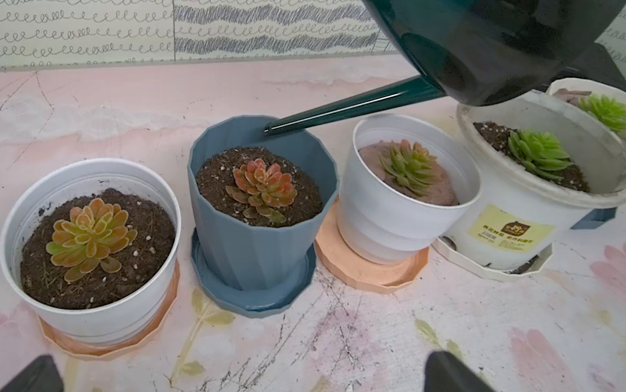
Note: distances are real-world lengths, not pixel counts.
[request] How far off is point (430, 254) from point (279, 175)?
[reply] Roughly 22.9 centimeters.
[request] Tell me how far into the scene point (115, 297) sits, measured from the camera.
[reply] Roughly 26.9 centimeters.
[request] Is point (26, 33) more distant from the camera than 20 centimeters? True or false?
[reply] True.
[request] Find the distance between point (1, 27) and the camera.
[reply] Roughly 49.7 centimeters.
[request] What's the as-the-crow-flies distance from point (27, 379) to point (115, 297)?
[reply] Roughly 21.3 centimeters.
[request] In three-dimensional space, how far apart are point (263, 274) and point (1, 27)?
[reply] Roughly 55.5 centimeters.
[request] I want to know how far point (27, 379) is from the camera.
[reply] Roughly 7.7 centimeters.
